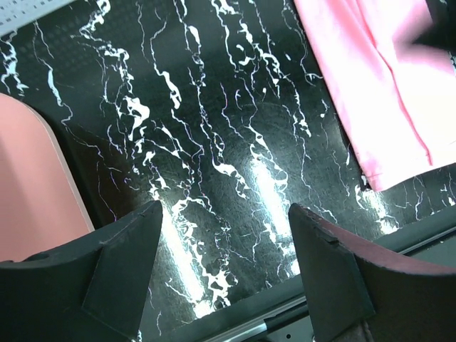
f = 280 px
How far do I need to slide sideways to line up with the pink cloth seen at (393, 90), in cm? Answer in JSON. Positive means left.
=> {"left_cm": -23.7}
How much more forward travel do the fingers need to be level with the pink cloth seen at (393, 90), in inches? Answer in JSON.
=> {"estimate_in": 10.5}
